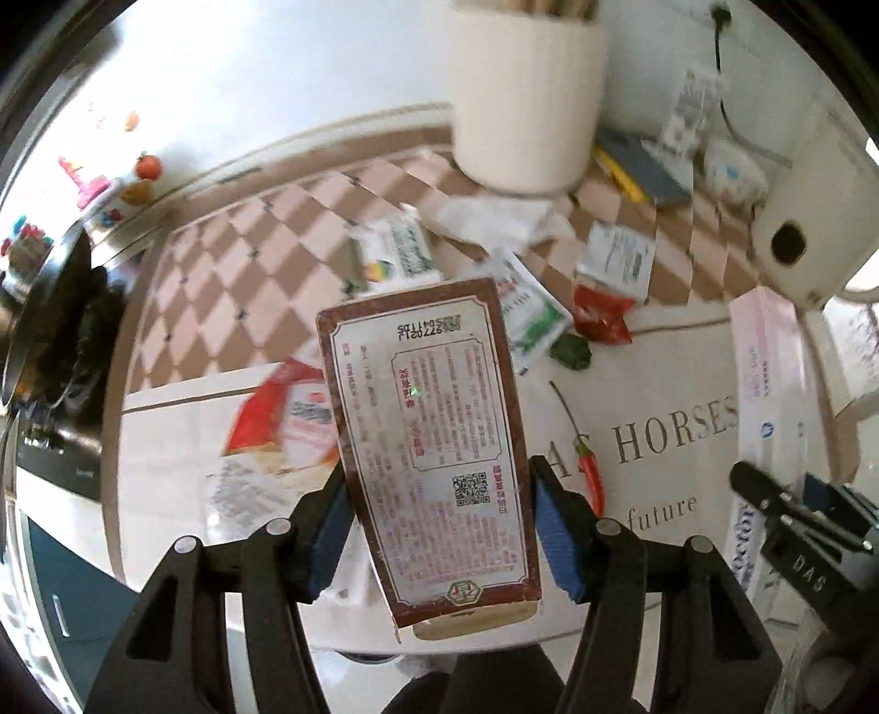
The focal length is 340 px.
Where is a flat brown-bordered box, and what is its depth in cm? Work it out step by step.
Position in the image: (429, 434)
Opposite edges: (347, 480), (525, 445)
Size in pixels = √((525 - 347)² + (480 - 445)²) = 181 px
Actual size ≈ 6.0 cm
Distance from the camera = focal length · actual size / size in pixels = 340 · 6.0 / 181 = 11.3 cm
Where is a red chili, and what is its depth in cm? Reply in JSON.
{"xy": [588, 467], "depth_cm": 24.1}
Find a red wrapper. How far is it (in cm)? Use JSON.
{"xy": [602, 313], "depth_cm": 28.5}
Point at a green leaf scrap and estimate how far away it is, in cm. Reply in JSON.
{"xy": [572, 352], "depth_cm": 28.1}
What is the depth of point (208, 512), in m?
0.261
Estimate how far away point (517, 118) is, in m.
0.251
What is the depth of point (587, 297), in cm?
29.5
